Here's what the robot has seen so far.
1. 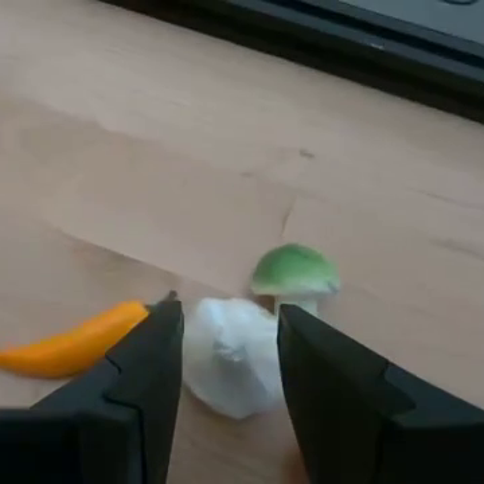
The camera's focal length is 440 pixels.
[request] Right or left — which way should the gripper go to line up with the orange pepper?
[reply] Left
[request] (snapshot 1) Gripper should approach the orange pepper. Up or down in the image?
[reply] Down
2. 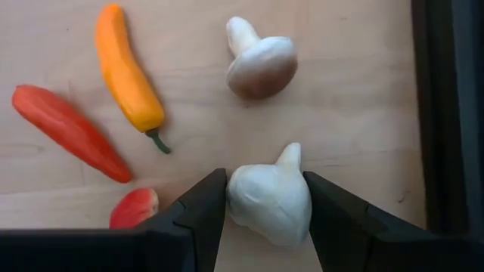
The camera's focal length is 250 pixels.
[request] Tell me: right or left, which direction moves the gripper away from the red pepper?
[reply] Right
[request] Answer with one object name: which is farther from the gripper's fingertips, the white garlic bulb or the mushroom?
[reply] The mushroom
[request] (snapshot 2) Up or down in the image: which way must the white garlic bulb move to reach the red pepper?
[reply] Up
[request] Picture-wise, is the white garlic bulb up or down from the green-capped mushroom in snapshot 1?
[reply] Down
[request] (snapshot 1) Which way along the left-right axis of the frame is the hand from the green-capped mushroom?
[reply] Left
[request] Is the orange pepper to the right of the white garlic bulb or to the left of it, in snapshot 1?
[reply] Left
